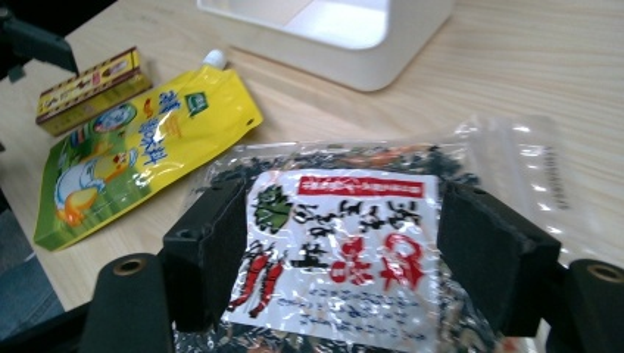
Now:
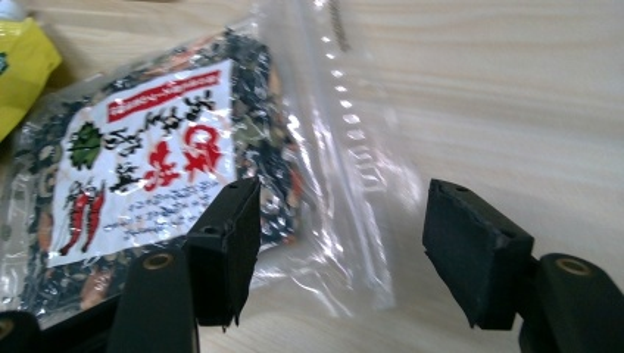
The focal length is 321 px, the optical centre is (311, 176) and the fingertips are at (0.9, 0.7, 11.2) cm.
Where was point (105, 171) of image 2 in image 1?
[289, 242]
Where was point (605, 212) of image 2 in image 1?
out of view
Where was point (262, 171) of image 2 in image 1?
[469, 310]
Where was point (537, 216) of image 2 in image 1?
out of view
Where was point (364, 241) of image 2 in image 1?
out of view
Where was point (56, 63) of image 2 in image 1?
[258, 122]
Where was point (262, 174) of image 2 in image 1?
[469, 313]
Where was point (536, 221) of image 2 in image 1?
out of view
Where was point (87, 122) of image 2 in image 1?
[275, 185]
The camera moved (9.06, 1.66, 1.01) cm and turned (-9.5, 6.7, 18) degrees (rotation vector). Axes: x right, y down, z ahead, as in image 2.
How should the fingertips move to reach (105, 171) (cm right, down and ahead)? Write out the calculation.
Match in image 1: (289, 242)
Lens distortion: small
With the camera's turn undone = (289, 242) rotated by (9.5, -6.7, -18) degrees = (265, 198)
Shift in x = 265 - 105 = 160 px
Pixels from centre = 265 - 311 = -46 px
Depth = (focal length · move right - pixels from centre · move ahead) / shift = (321 · 9.06 - (-46) · 1.01) / 160 = (2908.26 - (-46.46)) / 160 = 2954.72 / 160 = 18.5 cm
Right of the camera = (x - centre x) · depth / focal length = (105 - 311) · 18.5 / 321 = -11.9 cm
Down from the camera = (y - centre y) · depth / focal length = (171 - 176) · 18.5 / 321 = -0.3 cm
From the fingertips = (right, down, depth) - fingertips = (-11.9, -0.3, 18.5) - (0.9, 0.7, 11.2) = (-12.8, -1.0, 7.3) cm
Between the fingers? no
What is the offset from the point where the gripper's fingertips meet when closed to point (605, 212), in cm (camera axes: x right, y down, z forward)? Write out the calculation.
Match in image 1: out of view, so can't triangulate
Depth by eye ≈ 12.0 cm
Right of the camera = (x - centre x) · depth / focal length = (605 - 311) · 12.0 / 321 = 11.0 cm
Down from the camera = (y - centre y) · depth / focal length = (212 - 176) · 12.0 / 321 = 1.3 cm
From the fingertips = (right, down, depth) - fingertips = (11.0, 1.3, 12.0) - (0.9, 0.7, 11.2) = (10.1, 0.6, 0.8) cm
Between the fingers? no
